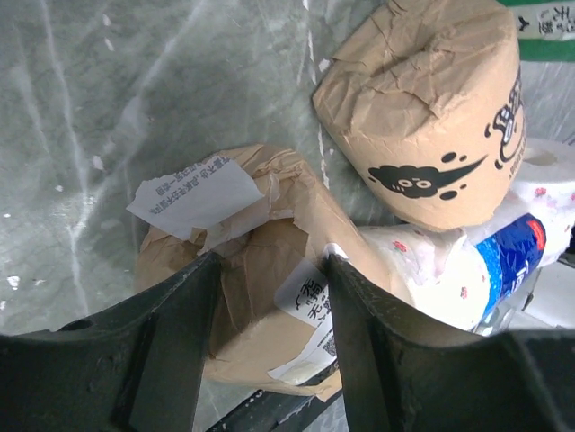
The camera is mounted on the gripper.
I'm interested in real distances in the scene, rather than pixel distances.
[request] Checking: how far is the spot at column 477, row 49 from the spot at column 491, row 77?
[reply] 1.5 cm
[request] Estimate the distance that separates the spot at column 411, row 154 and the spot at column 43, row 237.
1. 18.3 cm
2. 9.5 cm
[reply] 1. 18.3 cm
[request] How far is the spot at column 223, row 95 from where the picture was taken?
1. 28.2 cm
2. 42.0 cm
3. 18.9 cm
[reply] 3. 18.9 cm
